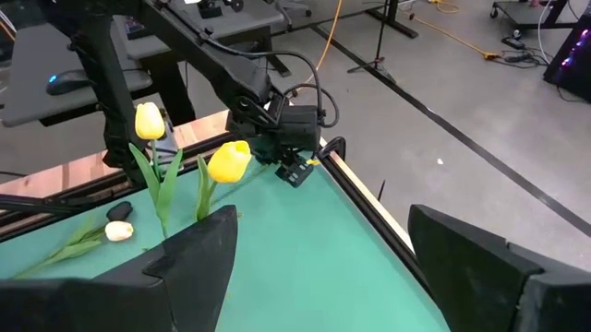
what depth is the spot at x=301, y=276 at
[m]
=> Around 0.51 m.
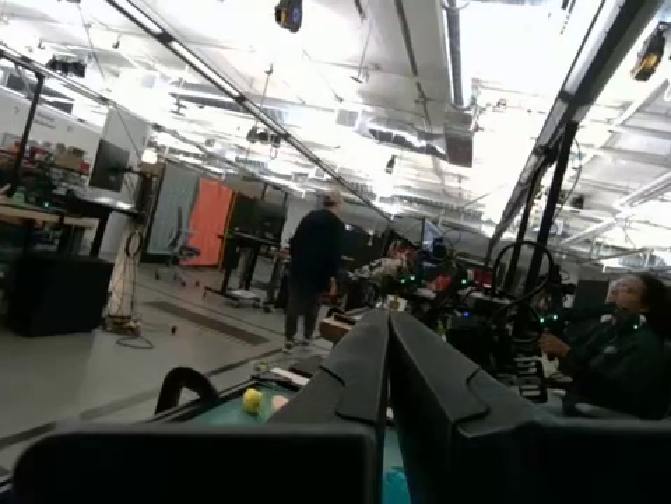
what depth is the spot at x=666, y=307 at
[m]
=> Around 1.75 m.
